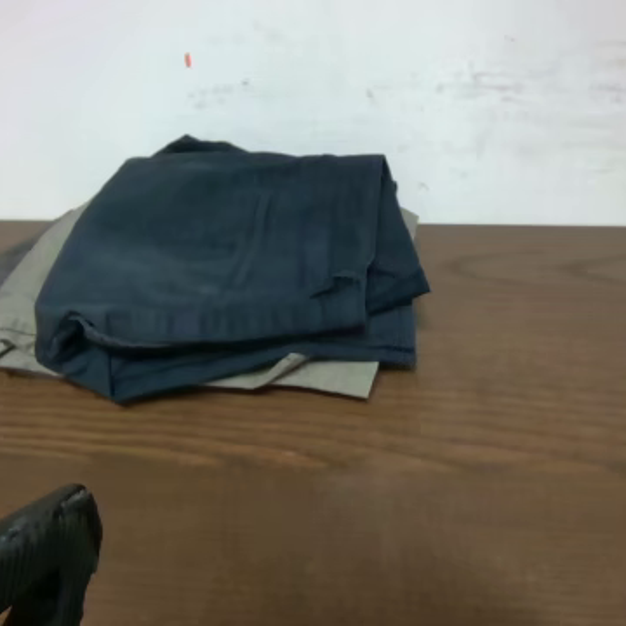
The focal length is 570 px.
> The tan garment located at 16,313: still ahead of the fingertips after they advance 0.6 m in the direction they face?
No.
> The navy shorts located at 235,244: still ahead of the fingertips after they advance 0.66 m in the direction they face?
No.
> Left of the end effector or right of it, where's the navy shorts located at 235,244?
Left.
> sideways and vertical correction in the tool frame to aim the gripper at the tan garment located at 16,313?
24.6 cm left, 10.0 cm down.
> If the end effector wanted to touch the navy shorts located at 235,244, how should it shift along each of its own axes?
9.8 cm left, 6.4 cm down, 32.0 cm forward.
